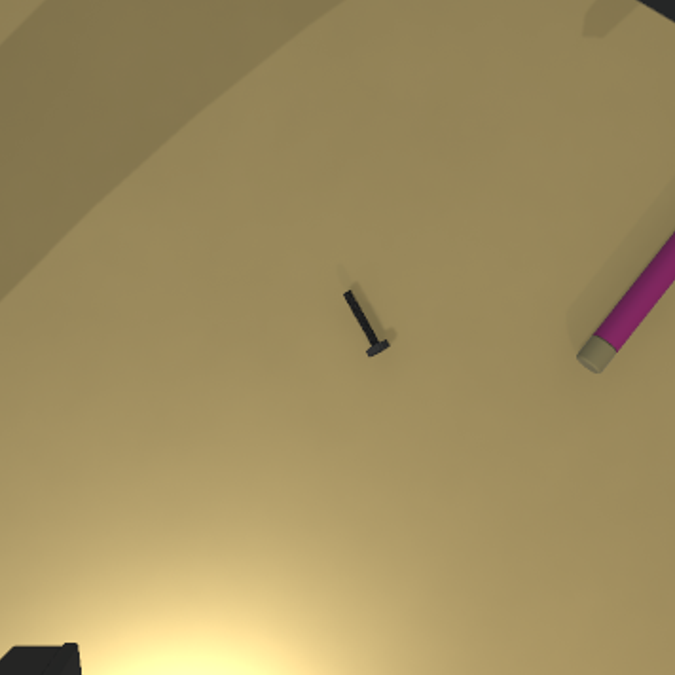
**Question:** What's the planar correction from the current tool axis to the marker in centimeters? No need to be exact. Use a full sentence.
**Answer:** For the TCP to aim directly at the marker, the required in-plane correction is 13 centimetres right and 3 centimetres up.

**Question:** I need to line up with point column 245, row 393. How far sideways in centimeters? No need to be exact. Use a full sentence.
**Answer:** The left-right offset of point column 245, row 393 with respect to the end effector is 7 centimetres left.

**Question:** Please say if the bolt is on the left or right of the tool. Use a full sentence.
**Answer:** In the photo, the bolt is found to the left of the gripper.

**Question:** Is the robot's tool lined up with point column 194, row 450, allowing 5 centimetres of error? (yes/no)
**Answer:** No.

